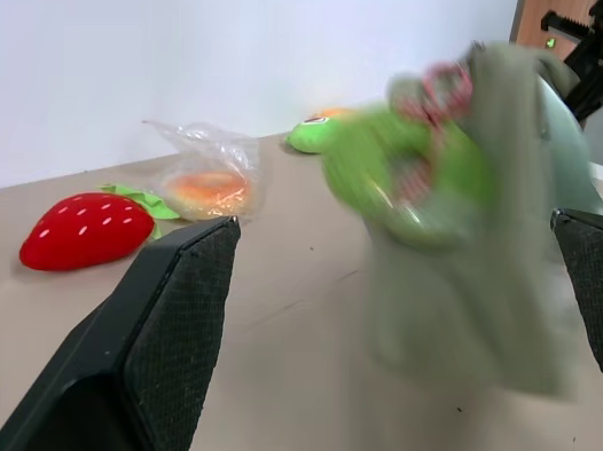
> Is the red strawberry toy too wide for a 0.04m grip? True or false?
True
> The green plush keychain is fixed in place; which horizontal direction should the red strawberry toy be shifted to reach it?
Right
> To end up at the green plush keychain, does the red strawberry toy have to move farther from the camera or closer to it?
Closer
